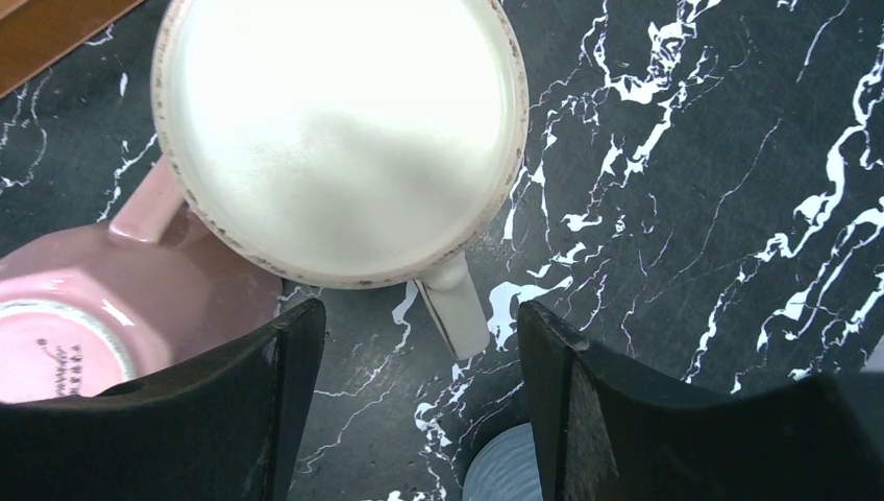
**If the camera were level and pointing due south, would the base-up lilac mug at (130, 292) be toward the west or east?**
East.

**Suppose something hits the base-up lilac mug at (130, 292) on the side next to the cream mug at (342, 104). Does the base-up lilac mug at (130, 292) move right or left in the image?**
Left.

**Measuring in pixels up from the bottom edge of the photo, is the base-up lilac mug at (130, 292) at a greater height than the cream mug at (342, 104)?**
No.

